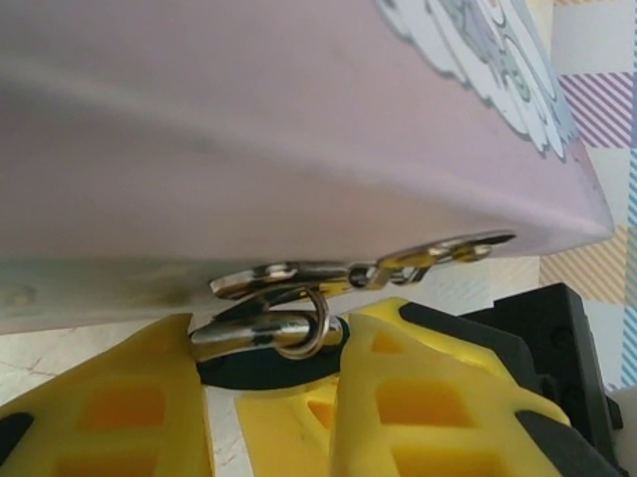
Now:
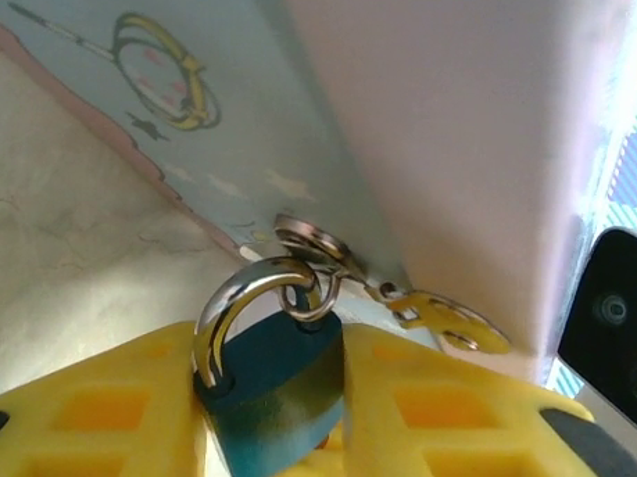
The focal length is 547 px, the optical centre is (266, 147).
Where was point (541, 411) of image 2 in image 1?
on the gripper
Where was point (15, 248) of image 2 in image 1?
out of view
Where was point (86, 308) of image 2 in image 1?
out of view
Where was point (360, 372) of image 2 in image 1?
on the gripper
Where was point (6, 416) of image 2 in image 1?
on the gripper
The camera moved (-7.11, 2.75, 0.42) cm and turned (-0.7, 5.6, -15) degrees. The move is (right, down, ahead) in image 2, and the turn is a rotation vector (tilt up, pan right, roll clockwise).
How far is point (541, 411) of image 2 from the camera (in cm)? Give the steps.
Match in image 1: it moves with the camera, so can't triangulate
Depth ≈ 6.2 cm
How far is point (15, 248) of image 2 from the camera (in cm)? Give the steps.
Match in image 1: out of view, so can't triangulate
Depth ≈ 8.8 cm
